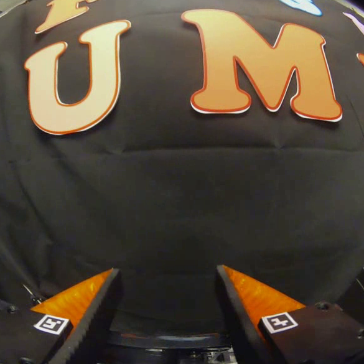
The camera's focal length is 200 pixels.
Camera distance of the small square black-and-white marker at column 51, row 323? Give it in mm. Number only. 54
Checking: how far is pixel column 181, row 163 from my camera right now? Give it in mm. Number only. 428
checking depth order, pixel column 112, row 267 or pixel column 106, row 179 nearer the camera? pixel column 106, row 179
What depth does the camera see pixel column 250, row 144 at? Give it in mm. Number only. 404
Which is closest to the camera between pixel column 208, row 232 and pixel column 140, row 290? pixel column 208, row 232
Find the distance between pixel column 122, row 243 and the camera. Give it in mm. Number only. 513
